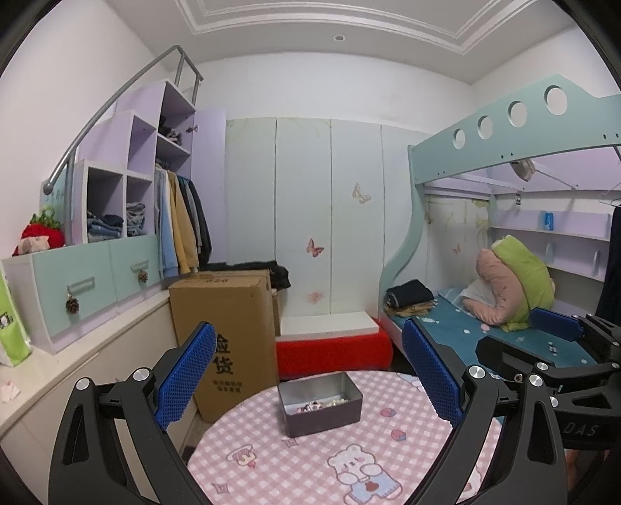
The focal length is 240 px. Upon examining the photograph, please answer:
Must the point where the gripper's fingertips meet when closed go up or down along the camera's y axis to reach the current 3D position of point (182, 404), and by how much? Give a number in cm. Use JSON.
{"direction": "down", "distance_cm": 2.4}

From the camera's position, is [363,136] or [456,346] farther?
[363,136]

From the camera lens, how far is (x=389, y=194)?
66.43 inches

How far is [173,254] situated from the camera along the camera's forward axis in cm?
107.0

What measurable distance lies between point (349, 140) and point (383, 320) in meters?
1.365

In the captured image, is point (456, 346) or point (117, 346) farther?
point (456, 346)

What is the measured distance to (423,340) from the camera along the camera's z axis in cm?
8.0

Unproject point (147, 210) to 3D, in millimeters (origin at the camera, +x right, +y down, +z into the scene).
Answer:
(-816, -246, 1017)

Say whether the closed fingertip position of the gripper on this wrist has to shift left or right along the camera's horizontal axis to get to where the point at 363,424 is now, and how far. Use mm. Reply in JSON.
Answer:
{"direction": "right", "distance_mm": 111}

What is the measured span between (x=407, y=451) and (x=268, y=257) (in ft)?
4.966

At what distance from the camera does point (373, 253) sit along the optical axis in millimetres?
1743

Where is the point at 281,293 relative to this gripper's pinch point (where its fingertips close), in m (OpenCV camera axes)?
(-0.181, 0.220, 1.601)

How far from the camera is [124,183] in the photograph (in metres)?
0.765

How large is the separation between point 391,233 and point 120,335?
176.1cm

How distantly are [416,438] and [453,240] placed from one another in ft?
6.113

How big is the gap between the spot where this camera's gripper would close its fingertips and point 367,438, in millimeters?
369

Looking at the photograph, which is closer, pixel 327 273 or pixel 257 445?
pixel 257 445

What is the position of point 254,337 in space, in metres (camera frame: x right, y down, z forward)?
(-0.228, 0.346, 1.002)

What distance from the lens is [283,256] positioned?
169.8cm

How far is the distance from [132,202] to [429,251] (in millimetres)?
2070

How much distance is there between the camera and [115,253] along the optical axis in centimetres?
71.6

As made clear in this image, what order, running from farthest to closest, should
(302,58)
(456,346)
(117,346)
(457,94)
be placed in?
(457,94)
(302,58)
(456,346)
(117,346)

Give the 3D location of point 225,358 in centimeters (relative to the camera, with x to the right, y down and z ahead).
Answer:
(-37.8, 46.5, 101.2)

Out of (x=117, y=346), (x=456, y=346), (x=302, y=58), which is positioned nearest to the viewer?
(x=117, y=346)

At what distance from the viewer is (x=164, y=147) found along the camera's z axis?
1176 mm

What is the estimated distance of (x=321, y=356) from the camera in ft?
4.696

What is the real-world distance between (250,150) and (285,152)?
25.7 cm
